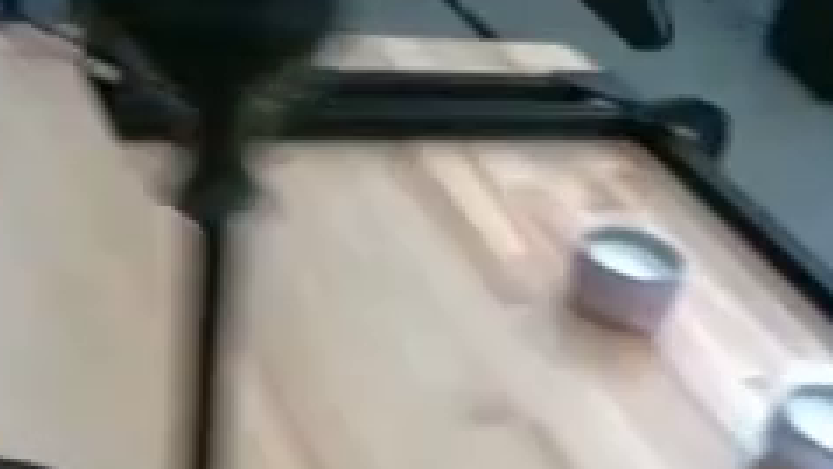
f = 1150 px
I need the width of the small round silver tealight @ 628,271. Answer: 5.8 centimetres
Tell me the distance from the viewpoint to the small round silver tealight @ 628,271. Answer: 63.0 centimetres
